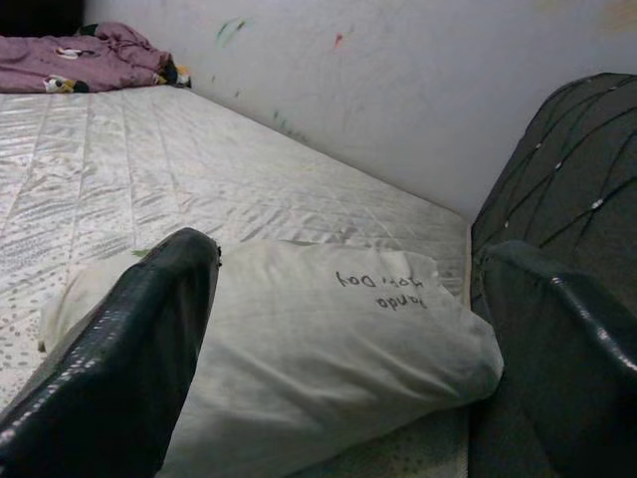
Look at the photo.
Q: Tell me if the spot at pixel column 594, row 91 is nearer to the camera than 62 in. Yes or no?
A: yes
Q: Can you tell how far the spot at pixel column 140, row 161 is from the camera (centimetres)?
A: 101.8 cm
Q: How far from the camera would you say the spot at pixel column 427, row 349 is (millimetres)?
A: 538 mm
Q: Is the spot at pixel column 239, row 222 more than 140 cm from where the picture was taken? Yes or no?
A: no
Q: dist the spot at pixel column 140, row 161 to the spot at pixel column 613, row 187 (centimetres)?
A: 97.5 cm
